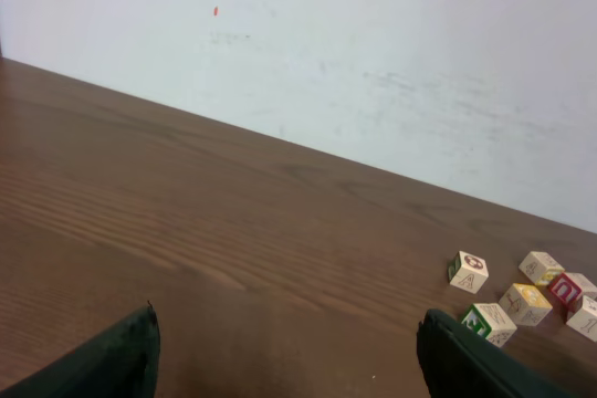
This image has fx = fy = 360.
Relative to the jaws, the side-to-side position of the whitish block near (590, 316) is thirty-two centimetres to the right.
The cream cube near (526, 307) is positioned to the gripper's right.
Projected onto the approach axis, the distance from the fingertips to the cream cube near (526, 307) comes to twenty centimetres.
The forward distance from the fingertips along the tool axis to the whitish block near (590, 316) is twenty-one centimetres.
